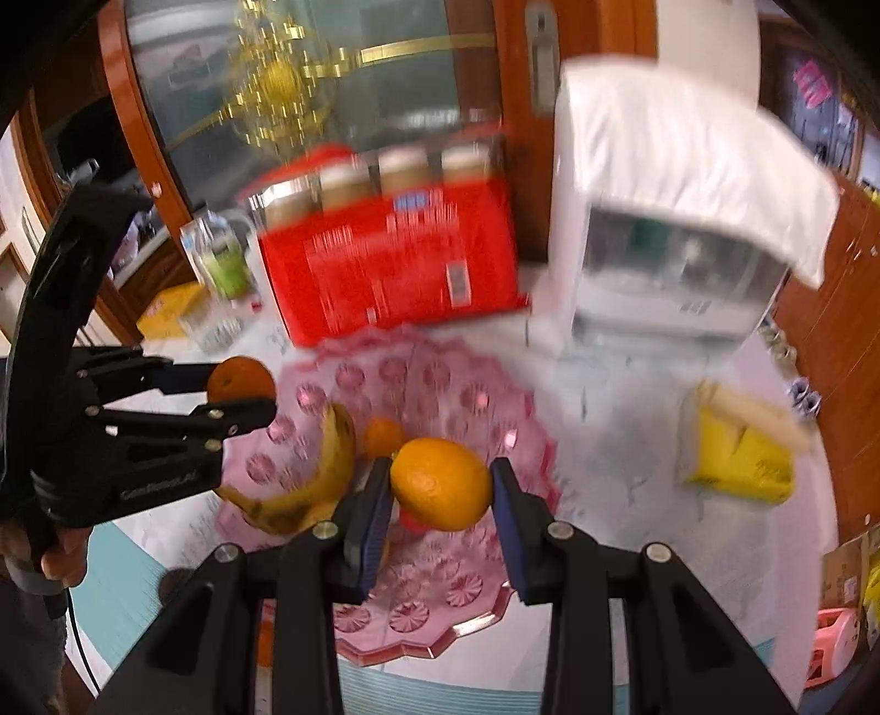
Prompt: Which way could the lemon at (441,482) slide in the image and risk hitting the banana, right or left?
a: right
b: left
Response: b: left

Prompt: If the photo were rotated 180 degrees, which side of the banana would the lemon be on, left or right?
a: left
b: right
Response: a: left

